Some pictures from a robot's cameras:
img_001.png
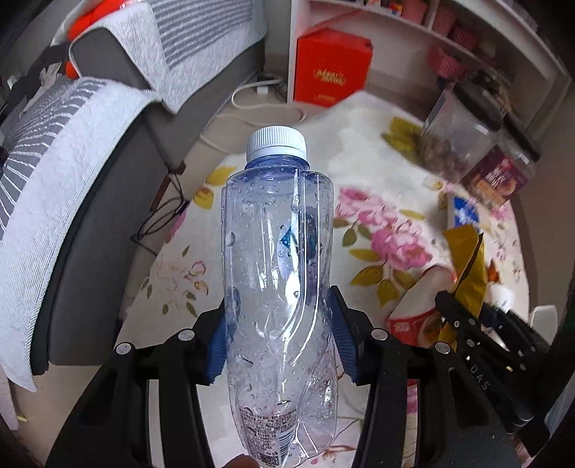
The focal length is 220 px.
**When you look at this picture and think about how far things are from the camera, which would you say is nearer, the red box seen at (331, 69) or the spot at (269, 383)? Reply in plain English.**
Measured from the camera, the closer of the red box seen at (331, 69) and the spot at (269, 383) is the spot at (269, 383).

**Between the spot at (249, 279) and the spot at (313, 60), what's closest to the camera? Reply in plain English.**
Depth-wise, of the spot at (249, 279) and the spot at (313, 60), the nearer is the spot at (249, 279).

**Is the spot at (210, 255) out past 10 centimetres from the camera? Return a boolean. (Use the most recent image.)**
True

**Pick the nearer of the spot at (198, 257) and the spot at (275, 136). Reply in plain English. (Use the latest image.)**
Between the spot at (198, 257) and the spot at (275, 136), the one that comes first in depth is the spot at (275, 136).

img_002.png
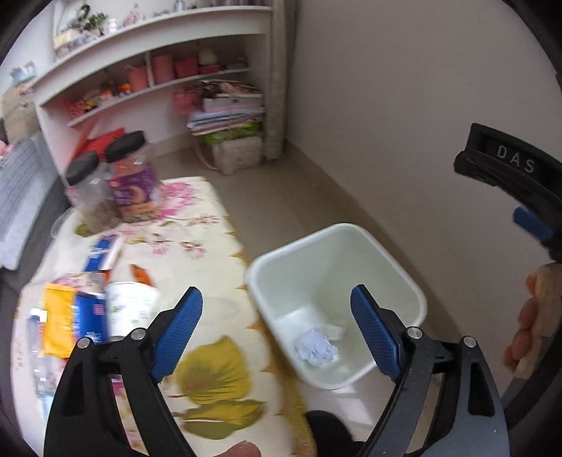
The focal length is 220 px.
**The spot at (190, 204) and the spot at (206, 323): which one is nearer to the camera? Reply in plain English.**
Between the spot at (206, 323) and the spot at (190, 204), the nearer to the camera turns out to be the spot at (206, 323).

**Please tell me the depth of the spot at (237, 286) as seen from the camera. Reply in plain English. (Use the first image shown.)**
The distance between the lens and the spot at (237, 286) is 9.7 centimetres.

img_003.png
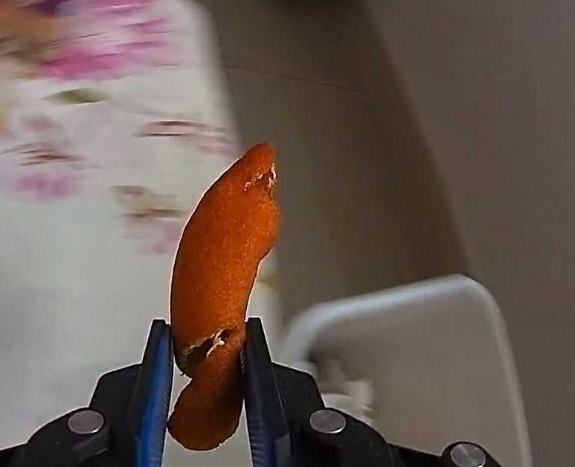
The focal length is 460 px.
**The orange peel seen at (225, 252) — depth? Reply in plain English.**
In this image, the depth of the orange peel seen at (225, 252) is roughly 11.0 centimetres.

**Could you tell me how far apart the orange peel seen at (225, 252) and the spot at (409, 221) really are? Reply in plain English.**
In the real scene, the orange peel seen at (225, 252) and the spot at (409, 221) are separated by 69.1 centimetres, point to point.

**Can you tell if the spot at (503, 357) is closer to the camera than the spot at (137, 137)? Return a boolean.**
False

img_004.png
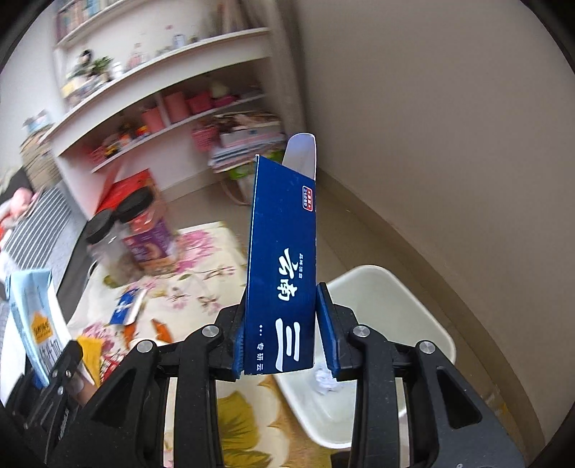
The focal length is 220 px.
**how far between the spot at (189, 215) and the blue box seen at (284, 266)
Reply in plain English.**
A string stretched from the spot at (189, 215) to the blue box seen at (284, 266) would measure 109.7 centimetres.

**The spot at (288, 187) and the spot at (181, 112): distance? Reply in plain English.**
The Euclidean distance from the spot at (288, 187) to the spot at (181, 112) measures 105.5 centimetres.

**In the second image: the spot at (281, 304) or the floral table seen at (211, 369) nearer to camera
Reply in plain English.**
When the spot at (281, 304) and the floral table seen at (211, 369) are compared by distance to the camera, the closer is the floral table seen at (211, 369).

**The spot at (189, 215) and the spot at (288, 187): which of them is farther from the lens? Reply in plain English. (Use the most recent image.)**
Comparing the spot at (189, 215) with the spot at (288, 187), the object at greater depth is the spot at (189, 215).

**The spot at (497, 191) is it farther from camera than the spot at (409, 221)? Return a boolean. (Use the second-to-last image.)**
False

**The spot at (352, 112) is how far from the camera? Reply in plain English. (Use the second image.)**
From where the picture was taken, the spot at (352, 112) is about 57.4 centimetres away.

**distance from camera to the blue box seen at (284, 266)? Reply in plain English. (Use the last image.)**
The camera sees the blue box seen at (284, 266) at a depth of 9.8 centimetres.

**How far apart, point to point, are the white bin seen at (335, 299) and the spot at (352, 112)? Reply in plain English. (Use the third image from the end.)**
distance from the white bin seen at (335, 299) to the spot at (352, 112) is roughly 55.0 centimetres

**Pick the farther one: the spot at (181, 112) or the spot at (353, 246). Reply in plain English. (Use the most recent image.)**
Looking at the spot at (181, 112) and the spot at (353, 246), the one further back is the spot at (181, 112).

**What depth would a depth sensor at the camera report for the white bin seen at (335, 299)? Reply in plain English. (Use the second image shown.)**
The z-distance from the camera to the white bin seen at (335, 299) is 47.7 centimetres.

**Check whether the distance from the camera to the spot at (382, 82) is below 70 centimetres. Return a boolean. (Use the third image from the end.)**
True

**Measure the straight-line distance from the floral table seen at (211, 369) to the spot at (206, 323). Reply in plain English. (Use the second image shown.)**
The straight-line distance between the floral table seen at (211, 369) and the spot at (206, 323) is 6.4 centimetres.

